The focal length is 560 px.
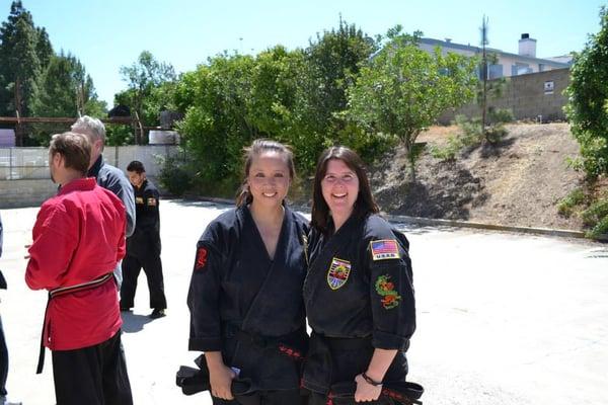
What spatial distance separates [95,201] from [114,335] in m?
0.75

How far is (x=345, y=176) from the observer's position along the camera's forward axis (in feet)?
7.75

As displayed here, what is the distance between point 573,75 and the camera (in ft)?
39.8

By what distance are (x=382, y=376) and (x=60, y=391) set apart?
5.59 feet

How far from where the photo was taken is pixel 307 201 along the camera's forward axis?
19156 mm

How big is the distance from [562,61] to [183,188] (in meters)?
42.0

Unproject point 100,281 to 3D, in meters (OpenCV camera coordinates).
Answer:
(-1.05, 0.41, 2.91)

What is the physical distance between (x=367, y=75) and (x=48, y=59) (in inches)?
1800

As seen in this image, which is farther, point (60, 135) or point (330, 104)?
point (330, 104)

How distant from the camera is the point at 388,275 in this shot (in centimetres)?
210

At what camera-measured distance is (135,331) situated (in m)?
5.63

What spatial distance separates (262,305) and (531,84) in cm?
2198

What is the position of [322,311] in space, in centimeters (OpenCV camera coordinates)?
(7, 43, 223)

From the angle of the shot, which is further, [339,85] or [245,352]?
[339,85]

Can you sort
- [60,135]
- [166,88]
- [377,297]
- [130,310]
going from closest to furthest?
[377,297] → [60,135] → [130,310] → [166,88]

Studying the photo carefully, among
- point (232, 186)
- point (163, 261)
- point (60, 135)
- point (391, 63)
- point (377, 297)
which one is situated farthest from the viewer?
point (232, 186)

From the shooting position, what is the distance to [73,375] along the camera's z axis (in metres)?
2.84

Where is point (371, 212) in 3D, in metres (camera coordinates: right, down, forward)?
(0.28, 0.04, 2.36)

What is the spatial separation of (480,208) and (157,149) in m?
18.7

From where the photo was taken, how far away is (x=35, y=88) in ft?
158

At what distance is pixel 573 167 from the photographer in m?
14.0

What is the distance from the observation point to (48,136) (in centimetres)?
4591
